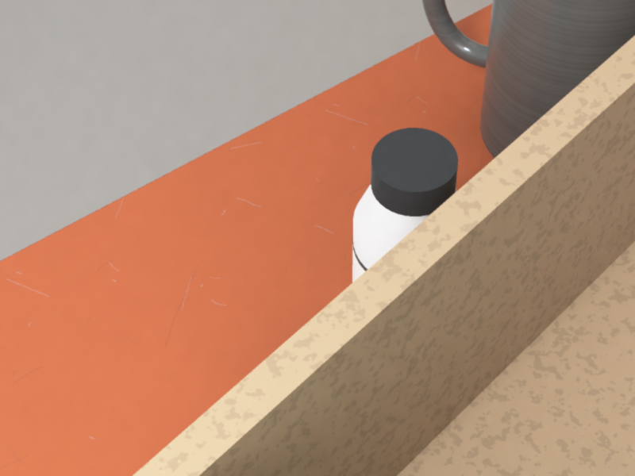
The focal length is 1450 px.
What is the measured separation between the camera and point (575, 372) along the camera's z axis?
22.49 inches

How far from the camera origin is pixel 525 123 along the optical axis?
0.614 meters

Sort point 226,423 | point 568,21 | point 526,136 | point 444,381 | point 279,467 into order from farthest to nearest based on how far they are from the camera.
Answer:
point 568,21 → point 444,381 → point 526,136 → point 279,467 → point 226,423

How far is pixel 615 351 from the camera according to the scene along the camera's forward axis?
577 millimetres

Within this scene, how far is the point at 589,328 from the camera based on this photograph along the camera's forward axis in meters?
0.584

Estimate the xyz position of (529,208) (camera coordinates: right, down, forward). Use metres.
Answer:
(0.073, -0.010, 0.496)

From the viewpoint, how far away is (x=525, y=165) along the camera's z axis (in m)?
0.484

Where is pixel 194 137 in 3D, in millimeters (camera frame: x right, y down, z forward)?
(-134, -109, 1580)

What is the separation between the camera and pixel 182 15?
1703 mm

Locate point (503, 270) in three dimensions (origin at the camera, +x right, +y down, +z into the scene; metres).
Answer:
(0.065, 0.012, 0.510)

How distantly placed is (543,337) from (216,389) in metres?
0.132

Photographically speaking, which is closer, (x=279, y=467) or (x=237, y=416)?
(x=237, y=416)

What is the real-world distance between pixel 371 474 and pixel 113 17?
1.258 m

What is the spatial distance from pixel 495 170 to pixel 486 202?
0.015 meters

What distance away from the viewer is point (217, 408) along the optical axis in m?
0.425

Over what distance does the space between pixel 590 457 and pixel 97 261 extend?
21.9cm

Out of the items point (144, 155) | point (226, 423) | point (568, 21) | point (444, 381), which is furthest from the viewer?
point (144, 155)

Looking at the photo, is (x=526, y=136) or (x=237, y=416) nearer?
(x=237, y=416)

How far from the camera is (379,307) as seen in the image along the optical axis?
0.448 metres

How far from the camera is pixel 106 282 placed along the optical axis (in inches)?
23.87

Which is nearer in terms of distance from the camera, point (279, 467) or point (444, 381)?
point (279, 467)

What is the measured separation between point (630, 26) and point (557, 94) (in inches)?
1.73

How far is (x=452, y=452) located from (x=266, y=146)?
0.177m
